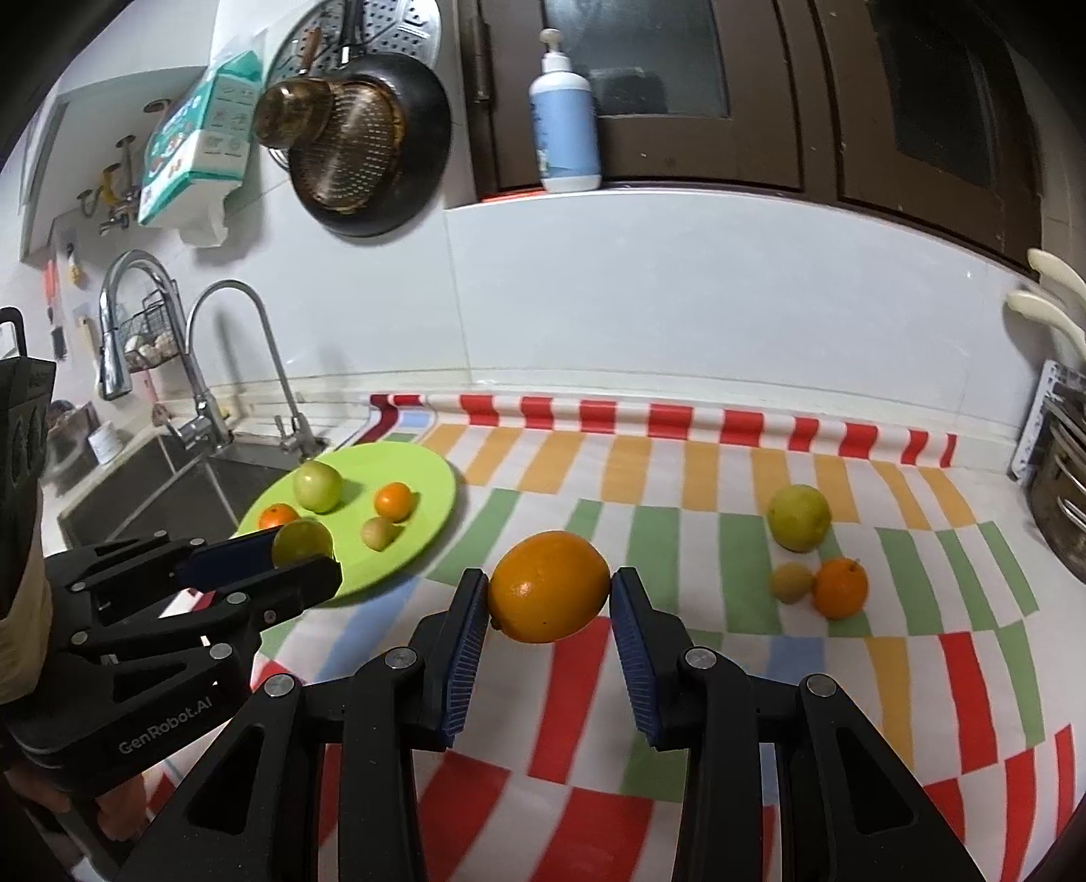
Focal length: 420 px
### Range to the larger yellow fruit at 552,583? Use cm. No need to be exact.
Approx. 11 cm.

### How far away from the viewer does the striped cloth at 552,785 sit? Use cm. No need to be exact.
Approx. 16 cm.

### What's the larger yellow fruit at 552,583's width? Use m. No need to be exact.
Approx. 0.04 m.

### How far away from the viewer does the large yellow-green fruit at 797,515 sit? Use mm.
Approx. 256 mm.

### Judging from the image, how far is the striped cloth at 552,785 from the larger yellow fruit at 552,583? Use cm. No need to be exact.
Approx. 14 cm.

